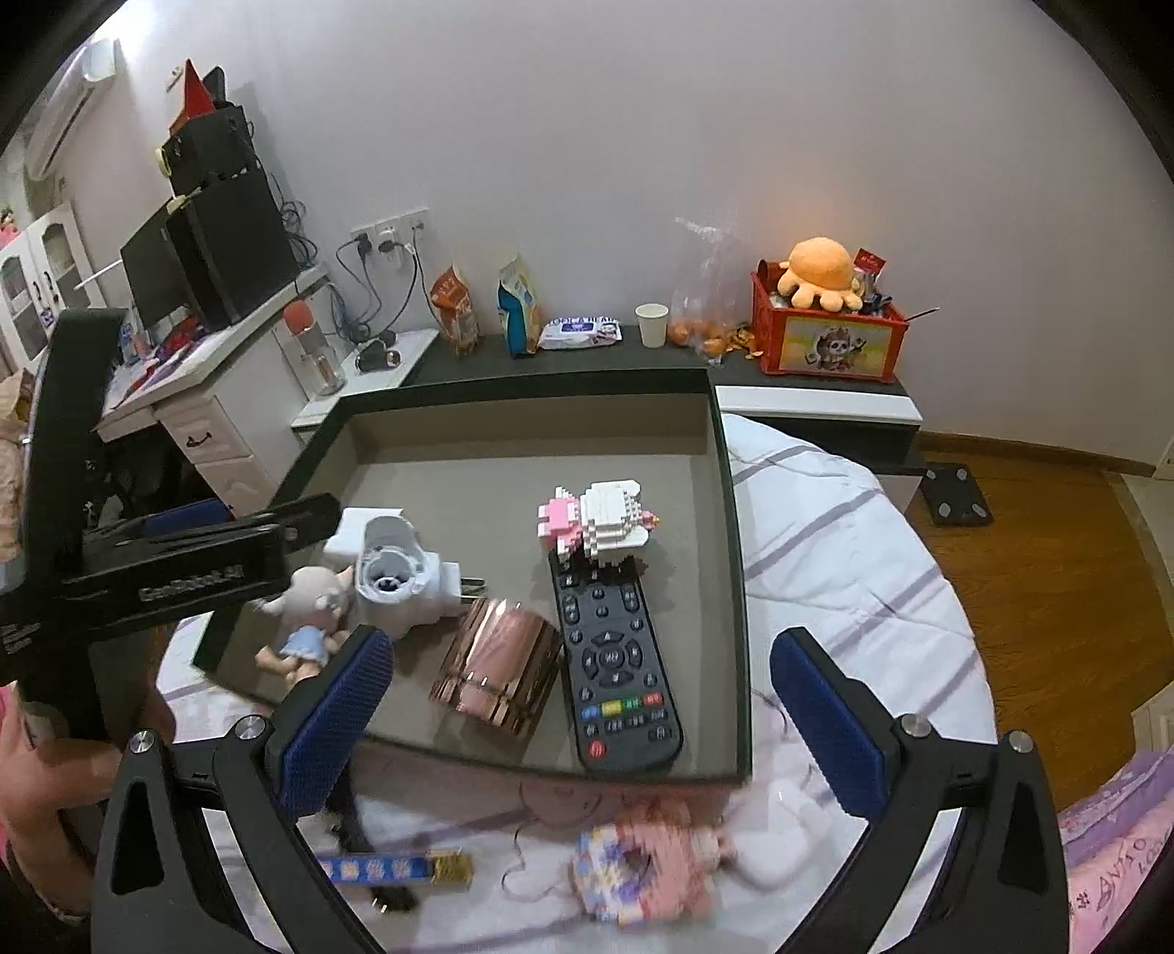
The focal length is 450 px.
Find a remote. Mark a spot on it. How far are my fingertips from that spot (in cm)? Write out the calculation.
Where the fingertips would meet: pixel (582, 628), depth ~ 12.9 cm
Remote: pixel (625, 720), depth ~ 17.7 cm
Forward = object depth - fingertip depth = 17.7 - 12.9 = 4.8 cm
Right of the fingertips ~ 1.9 cm
Down from the fingertips ~ 5.5 cm
Distance = sqrt(forward**2 + right**2 + down**2) = sqrt(4.8**2 + 1.9**2 + 5.5**2) = 7.5 cm
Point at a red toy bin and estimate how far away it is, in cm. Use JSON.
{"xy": [821, 343], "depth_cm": 79.7}
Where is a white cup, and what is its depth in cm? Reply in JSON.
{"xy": [654, 316], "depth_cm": 94.0}
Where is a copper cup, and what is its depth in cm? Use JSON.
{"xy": [499, 671], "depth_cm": 17.4}
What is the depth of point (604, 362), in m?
0.970
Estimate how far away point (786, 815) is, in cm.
13.6
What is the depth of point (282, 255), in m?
0.871
